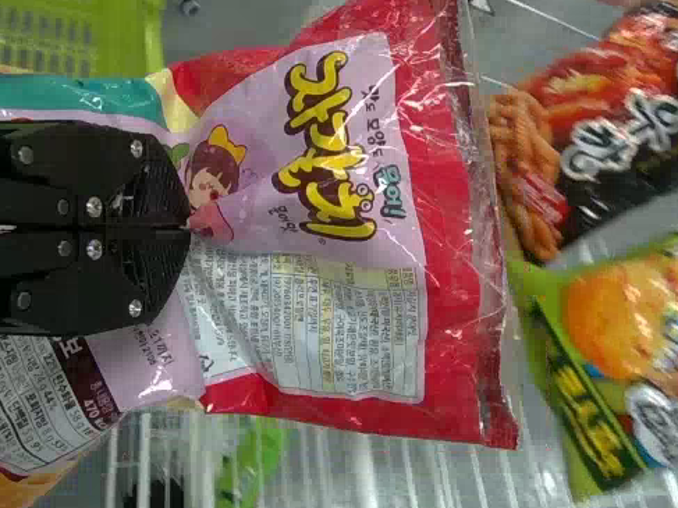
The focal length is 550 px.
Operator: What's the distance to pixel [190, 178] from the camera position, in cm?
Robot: 18.7
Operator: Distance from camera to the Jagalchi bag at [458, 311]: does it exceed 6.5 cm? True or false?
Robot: true
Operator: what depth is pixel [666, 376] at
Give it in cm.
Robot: 31.4
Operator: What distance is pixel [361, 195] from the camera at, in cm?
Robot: 16.0
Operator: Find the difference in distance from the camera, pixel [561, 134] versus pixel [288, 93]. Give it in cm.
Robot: 21.6
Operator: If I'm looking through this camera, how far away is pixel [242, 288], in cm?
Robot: 17.6
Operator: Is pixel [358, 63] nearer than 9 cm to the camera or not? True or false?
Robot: false
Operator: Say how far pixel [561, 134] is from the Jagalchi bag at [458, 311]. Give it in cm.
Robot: 29.3
